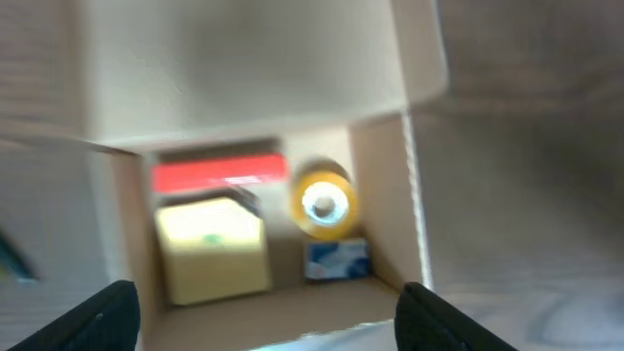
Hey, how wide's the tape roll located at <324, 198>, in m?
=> 0.056 m
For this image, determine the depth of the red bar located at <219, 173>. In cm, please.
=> 28.7 cm
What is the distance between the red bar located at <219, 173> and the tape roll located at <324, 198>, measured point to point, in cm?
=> 9.5 cm
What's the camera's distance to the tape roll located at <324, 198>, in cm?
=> 32.2 cm
